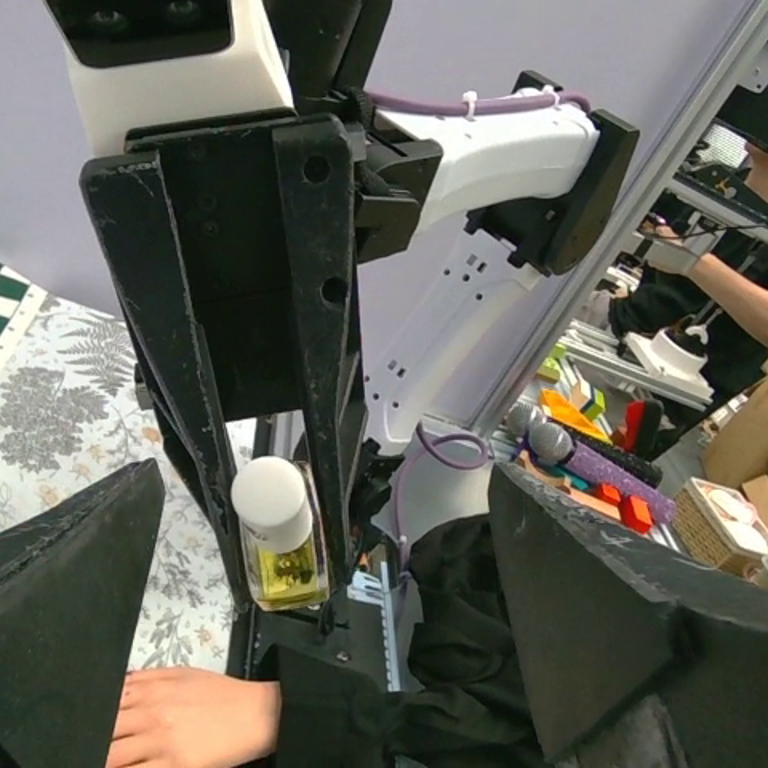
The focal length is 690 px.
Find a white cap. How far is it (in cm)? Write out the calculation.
Pixel: (271, 488)
Opposite edges: (240, 521), (306, 488)
Span in pixels = sqrt((306 - 240)^2 + (521 - 488)^2) = 74 px
True span ≈ 1.5 cm
Distance = focal length * true span / span in pixels = 690 * 1.5 / 74 = 14.0 cm
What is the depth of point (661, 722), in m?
0.071
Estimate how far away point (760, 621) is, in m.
0.064
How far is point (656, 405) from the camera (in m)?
1.074
